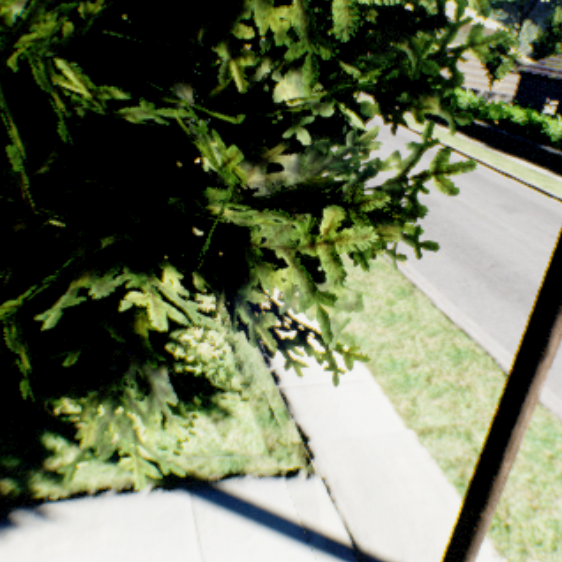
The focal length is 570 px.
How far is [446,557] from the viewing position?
4116 mm

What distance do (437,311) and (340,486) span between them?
4.08 meters

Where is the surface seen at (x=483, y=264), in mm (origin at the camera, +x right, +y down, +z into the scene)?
(4033, -361, 10959)

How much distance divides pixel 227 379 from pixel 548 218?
12.2 metres

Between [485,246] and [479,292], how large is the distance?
2631 millimetres

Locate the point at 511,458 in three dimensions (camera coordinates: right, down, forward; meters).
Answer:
(1.48, 1.12, 3.63)

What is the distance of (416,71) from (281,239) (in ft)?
4.86

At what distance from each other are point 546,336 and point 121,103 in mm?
3107

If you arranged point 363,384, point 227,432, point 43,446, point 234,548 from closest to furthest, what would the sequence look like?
1. point 234,548
2. point 43,446
3. point 227,432
4. point 363,384

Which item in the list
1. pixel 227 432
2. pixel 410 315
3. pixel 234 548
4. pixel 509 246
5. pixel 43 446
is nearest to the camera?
pixel 234 548

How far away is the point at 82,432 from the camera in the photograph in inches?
153

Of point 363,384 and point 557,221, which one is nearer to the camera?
point 363,384

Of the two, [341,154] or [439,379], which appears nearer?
[341,154]

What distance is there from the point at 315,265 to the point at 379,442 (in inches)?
105

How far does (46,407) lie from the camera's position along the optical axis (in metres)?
5.39

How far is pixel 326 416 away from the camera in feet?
19.4

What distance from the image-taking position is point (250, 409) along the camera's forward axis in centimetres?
600

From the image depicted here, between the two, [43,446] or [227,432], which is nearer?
[43,446]

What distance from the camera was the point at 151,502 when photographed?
184 inches

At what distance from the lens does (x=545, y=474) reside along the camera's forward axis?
5.62 m

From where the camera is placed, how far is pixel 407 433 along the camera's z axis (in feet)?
19.3

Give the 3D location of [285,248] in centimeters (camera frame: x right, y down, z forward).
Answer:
(4, -21, 334)

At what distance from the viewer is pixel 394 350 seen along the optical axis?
23.9 ft
